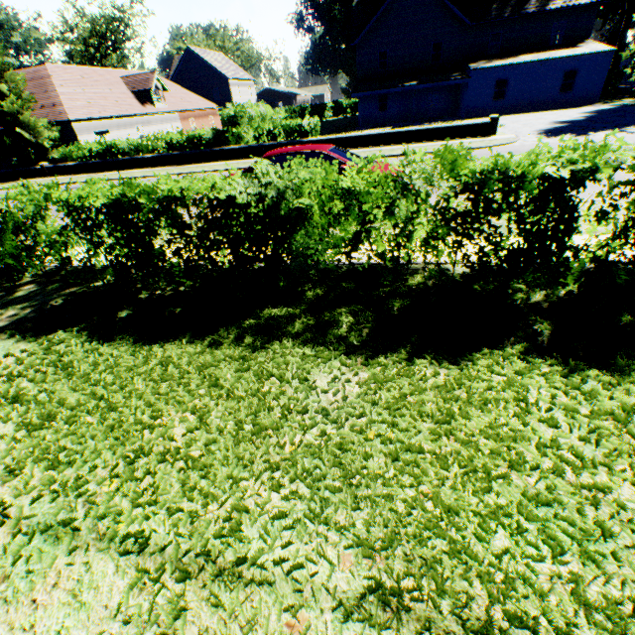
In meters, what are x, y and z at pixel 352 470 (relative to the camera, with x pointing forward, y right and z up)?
(2.60, 0.29, -1.26)

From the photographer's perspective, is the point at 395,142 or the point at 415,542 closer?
the point at 415,542

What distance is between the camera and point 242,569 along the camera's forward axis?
2.13m

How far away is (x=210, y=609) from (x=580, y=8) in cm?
4375

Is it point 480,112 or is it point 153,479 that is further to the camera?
point 480,112

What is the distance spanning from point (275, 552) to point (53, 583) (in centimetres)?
154

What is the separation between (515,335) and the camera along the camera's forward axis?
12.1 feet

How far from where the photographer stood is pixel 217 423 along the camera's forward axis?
3162 millimetres

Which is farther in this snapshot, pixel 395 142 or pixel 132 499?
pixel 395 142

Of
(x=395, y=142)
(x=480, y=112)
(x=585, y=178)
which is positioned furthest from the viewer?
(x=480, y=112)

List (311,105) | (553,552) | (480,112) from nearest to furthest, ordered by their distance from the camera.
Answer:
(553,552) < (480,112) < (311,105)

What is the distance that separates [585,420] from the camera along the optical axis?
2.76 metres

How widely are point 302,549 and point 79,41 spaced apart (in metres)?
63.5

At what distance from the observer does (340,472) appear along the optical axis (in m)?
2.51

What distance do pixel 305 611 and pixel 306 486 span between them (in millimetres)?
744

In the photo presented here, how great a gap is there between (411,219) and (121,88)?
1644 inches

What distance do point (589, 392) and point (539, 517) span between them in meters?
1.41

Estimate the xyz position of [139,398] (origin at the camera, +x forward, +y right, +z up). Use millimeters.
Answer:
(3520, -1974, -896)

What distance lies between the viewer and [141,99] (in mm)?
33469

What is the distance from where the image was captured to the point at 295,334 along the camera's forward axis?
4.14 m

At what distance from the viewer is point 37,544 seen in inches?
94.4

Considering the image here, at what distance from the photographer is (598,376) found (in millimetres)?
3035

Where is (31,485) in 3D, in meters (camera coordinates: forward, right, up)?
(2.75, -2.48, -1.46)
